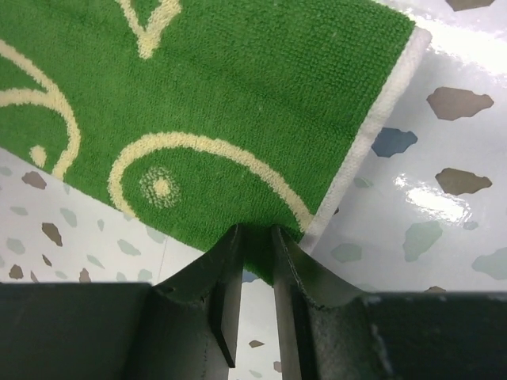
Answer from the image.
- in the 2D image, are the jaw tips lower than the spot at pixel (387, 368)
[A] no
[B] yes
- A
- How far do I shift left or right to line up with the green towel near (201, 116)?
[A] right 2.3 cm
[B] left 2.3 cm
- B
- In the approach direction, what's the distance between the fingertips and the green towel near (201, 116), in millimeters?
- 29 mm.
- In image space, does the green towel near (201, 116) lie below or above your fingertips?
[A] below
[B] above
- B
